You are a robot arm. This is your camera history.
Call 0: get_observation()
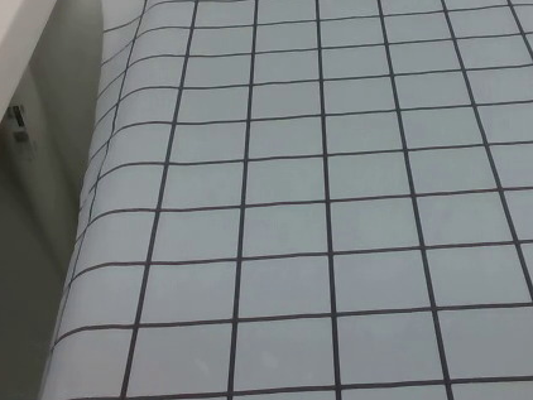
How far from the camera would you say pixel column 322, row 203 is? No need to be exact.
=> Roughly 462 mm.
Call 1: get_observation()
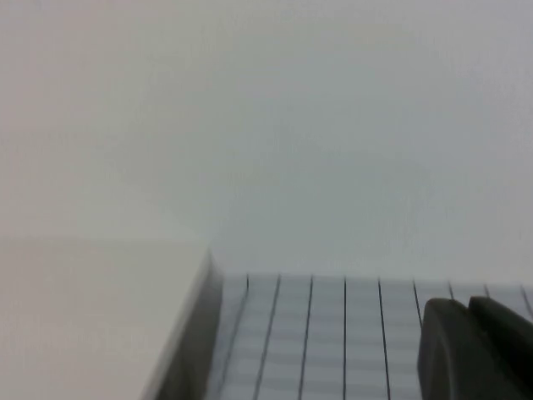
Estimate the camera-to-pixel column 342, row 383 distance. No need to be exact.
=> It's 608 mm away.
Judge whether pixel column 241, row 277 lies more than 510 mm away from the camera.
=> Yes
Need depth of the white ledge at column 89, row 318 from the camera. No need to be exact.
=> 638 mm, roughly.
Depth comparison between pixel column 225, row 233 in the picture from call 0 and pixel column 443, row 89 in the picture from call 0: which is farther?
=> Pixel column 443, row 89 in the picture from call 0 is more distant.
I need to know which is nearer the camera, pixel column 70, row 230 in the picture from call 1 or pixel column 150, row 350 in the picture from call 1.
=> Pixel column 150, row 350 in the picture from call 1 is closest.
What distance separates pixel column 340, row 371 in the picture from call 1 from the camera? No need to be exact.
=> That's 624 mm.
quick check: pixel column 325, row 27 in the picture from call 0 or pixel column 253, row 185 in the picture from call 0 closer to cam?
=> Pixel column 253, row 185 in the picture from call 0 is closer to the camera.
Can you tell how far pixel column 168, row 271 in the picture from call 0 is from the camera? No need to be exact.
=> Roughly 430 mm.
